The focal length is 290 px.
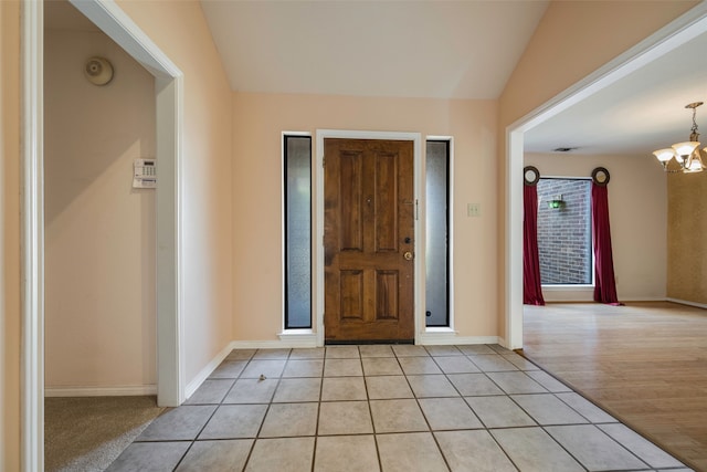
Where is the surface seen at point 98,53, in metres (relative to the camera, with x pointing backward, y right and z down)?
(-1.89, -1.67, -1.20)

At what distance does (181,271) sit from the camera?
5.99ft

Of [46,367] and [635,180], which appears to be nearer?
[46,367]

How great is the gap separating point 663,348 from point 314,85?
4.14 m

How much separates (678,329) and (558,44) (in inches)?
141

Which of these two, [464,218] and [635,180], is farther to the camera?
[635,180]

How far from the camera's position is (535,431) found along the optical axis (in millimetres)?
1574

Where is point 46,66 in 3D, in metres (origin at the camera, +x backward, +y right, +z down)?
(-1.83, -1.94, -1.07)

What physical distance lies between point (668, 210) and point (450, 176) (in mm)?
4870

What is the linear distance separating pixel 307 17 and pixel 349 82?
0.60 metres

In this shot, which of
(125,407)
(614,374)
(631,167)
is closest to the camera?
(125,407)

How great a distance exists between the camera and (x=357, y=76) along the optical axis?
2.61 meters

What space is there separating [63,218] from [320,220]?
1.80m

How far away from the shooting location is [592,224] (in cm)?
482

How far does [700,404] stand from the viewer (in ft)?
6.02

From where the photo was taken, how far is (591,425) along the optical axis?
64.4 inches

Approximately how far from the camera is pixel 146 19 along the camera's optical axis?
1517 millimetres

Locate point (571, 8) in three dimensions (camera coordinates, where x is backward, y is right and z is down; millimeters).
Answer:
(-1973, 1492, -1556)

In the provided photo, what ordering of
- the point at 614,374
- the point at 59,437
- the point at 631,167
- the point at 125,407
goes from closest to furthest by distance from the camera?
the point at 59,437, the point at 125,407, the point at 614,374, the point at 631,167

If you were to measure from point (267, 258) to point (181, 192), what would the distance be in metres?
1.06

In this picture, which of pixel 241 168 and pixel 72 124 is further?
pixel 241 168

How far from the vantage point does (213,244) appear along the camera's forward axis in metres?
2.33

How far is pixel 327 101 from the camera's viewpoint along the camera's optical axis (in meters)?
2.74
